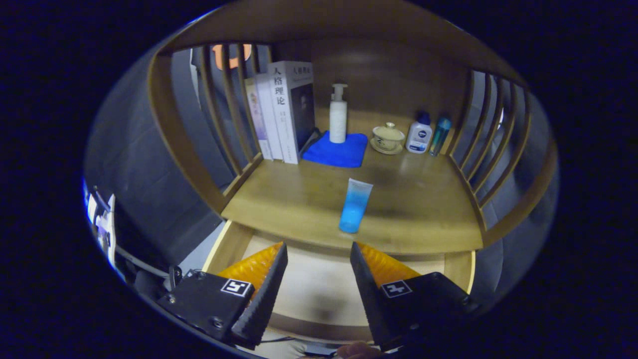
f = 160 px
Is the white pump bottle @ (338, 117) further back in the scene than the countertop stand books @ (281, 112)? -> Yes.
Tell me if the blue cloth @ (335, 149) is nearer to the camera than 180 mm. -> No.
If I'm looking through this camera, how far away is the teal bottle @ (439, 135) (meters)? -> 0.342
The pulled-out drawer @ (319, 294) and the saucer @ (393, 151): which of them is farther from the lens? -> saucer
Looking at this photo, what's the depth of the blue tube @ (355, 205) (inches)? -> 8.7
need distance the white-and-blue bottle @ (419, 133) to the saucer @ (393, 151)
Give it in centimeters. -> 9.7
